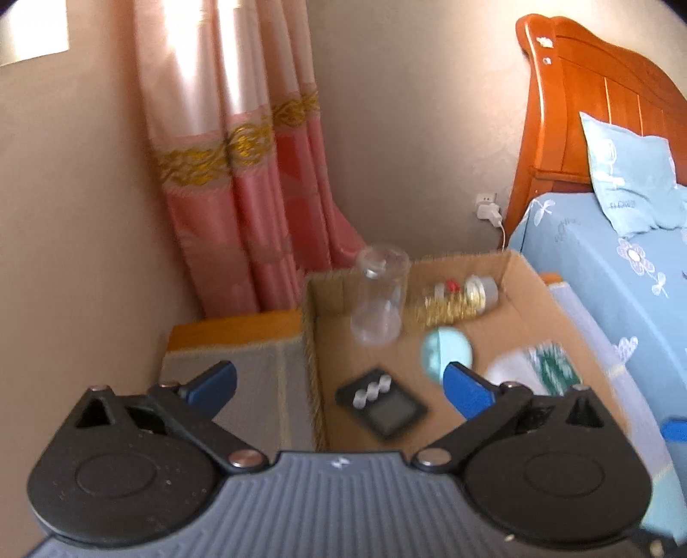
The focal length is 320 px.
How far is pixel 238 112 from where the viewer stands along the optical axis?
306mm

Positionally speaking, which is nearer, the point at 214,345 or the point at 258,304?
the point at 214,345

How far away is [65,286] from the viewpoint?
18.9 cm

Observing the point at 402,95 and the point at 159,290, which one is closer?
the point at 159,290

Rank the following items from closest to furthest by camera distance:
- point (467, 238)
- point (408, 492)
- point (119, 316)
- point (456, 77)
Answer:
point (408, 492) < point (119, 316) < point (456, 77) < point (467, 238)

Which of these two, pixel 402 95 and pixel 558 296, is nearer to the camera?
pixel 558 296

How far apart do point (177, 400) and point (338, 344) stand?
25.2 centimetres

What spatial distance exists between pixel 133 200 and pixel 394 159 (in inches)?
32.33

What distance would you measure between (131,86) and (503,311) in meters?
0.526

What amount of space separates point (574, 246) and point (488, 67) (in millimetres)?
602

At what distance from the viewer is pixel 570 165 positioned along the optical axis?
2.563 ft

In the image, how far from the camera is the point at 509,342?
1.029 feet

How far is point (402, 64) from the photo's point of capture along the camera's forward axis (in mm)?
739

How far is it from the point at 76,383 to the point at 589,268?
981 mm

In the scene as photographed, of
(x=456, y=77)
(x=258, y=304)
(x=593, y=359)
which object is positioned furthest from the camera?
(x=456, y=77)

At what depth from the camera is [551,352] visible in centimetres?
23.7

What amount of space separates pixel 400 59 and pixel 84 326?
94.5 cm

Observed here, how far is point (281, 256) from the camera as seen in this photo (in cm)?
45.7

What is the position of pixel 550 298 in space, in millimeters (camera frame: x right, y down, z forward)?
(219, 10, 280)

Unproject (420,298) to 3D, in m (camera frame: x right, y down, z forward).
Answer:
(0.093, 0.010, 0.359)

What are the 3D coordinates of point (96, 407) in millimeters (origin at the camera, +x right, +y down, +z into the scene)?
(-73, 36, 71)

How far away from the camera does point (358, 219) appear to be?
107.4cm

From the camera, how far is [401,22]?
0.648m
